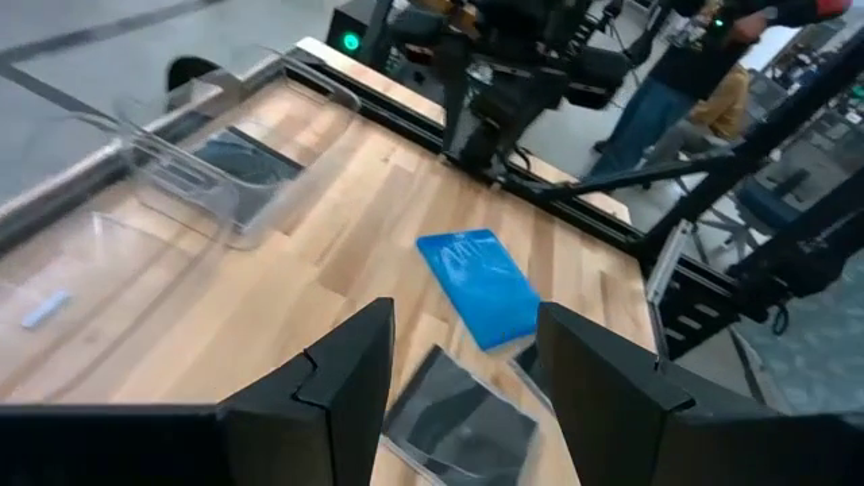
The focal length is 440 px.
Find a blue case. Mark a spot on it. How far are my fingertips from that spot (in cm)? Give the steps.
Where the fingertips would meet: at (475, 323), depth ≈ 11.0 cm
Blue case: at (490, 292), depth ≈ 59.3 cm
Forward = object depth - fingertip depth = 59.3 - 11.0 = 48.3 cm
Right of the fingertips ≈ 6.5 cm
Down from the fingertips ≈ 4.3 cm
Total distance = sqrt(forward^2 + right^2 + down^2) = sqrt(48.3^2 + 6.5^2 + 4.3^2) = 48.9 cm
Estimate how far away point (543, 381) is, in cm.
53.3
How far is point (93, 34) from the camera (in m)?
2.17
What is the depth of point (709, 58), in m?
1.92
